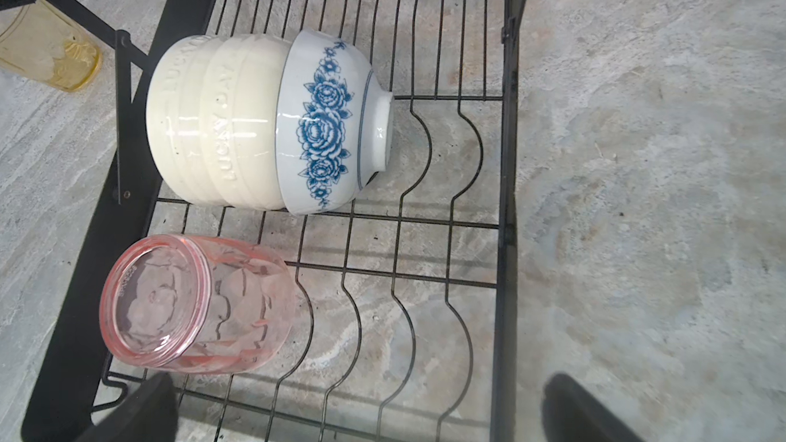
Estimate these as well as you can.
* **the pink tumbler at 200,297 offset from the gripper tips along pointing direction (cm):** 8.7
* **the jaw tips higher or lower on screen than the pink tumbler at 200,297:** lower
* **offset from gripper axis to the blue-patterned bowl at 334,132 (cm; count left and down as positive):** 1.2, -1.1
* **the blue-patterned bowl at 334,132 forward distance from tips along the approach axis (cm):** 13.8
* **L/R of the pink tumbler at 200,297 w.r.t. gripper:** left
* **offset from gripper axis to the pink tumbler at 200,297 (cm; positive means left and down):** 7.8, 5.2
